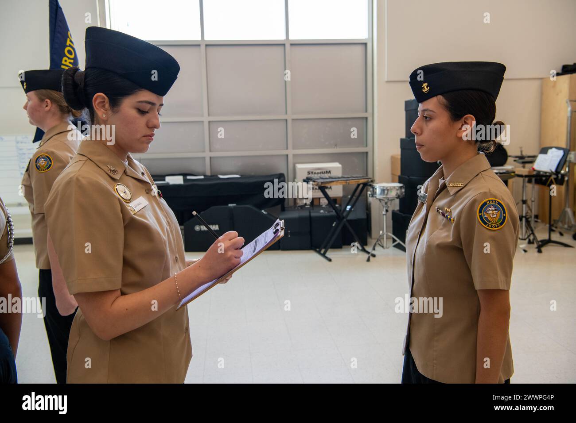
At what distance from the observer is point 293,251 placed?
20.0ft

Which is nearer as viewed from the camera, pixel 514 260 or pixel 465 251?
pixel 465 251

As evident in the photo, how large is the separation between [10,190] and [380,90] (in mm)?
5084

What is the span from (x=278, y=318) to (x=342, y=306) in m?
0.58

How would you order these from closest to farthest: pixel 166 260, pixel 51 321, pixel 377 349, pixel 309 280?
pixel 166 260 < pixel 51 321 < pixel 377 349 < pixel 309 280

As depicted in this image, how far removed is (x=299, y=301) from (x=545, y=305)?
201 centimetres

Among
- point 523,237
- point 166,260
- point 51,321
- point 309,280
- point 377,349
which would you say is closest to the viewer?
point 166,260

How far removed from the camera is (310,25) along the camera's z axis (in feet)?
22.8

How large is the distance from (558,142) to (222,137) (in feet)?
15.1

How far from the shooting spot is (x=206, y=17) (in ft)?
22.3

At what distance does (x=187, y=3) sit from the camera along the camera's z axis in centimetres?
676

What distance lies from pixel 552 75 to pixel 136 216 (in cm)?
715

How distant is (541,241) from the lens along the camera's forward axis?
19.5 ft

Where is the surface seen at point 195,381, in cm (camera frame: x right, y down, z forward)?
(-55, 101, 293)

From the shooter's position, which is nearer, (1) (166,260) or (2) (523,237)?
(1) (166,260)

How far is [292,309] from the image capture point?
4113 millimetres

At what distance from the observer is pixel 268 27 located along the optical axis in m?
6.94

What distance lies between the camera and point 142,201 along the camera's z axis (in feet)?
4.33

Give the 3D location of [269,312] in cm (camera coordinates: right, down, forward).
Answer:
(-15, 83, 406)

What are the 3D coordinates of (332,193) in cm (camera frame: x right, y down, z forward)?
(56, -23, 625)

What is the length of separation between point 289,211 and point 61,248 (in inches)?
209

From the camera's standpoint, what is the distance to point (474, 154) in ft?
5.17

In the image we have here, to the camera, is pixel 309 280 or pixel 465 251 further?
pixel 309 280
